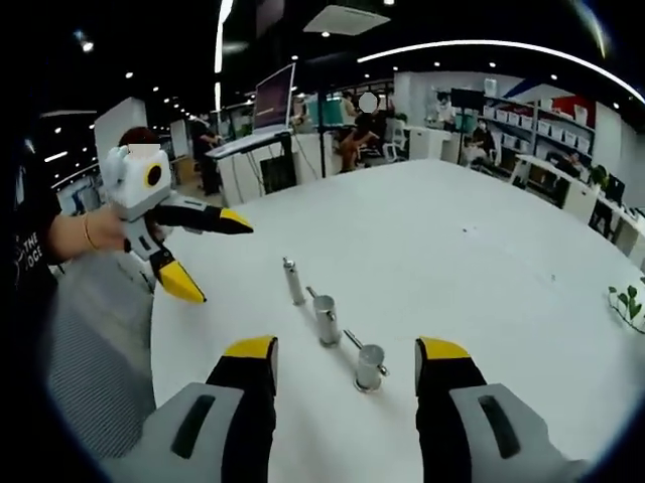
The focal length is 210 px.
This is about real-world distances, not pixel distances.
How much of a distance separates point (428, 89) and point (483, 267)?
19.203ft

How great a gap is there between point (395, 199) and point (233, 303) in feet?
1.428

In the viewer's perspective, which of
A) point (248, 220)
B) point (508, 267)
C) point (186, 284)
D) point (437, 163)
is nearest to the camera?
point (186, 284)

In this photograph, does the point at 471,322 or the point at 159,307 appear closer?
the point at 471,322

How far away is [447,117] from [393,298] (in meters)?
4.655

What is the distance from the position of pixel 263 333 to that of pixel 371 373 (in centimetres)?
14.0

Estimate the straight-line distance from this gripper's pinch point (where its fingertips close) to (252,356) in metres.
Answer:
0.061

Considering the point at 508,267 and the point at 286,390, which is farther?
the point at 508,267

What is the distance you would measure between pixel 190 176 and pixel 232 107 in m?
1.826

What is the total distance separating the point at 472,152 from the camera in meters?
3.191

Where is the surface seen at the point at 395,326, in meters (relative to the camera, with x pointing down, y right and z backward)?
(0.093, 0.068, -0.228)

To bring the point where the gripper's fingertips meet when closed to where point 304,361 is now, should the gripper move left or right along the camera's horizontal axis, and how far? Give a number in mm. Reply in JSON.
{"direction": "left", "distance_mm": 37}

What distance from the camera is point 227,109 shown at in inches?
143.56

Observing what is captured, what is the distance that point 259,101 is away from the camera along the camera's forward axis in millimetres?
715

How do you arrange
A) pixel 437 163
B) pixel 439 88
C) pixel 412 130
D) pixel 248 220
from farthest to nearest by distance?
pixel 439 88 → pixel 412 130 → pixel 437 163 → pixel 248 220

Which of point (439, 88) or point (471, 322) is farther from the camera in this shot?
point (439, 88)

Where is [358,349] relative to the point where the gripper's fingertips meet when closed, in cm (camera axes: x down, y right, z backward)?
(4.9, 1.9, -8.2)

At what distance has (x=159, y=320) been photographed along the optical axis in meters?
0.231

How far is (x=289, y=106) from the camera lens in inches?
21.86

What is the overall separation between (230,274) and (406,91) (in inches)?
237.54

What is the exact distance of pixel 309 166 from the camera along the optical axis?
6.731 ft

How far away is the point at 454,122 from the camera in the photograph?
10.626ft

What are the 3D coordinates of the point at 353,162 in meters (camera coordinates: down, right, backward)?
(-0.938, 0.193, -2.278)

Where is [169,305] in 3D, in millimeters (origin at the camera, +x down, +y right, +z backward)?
(97, -269, -259)

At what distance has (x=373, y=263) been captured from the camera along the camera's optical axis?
0.324 metres

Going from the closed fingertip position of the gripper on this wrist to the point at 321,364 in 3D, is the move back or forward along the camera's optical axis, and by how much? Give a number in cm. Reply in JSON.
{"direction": "forward", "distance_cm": 6.9}

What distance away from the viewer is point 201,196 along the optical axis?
9.891 feet
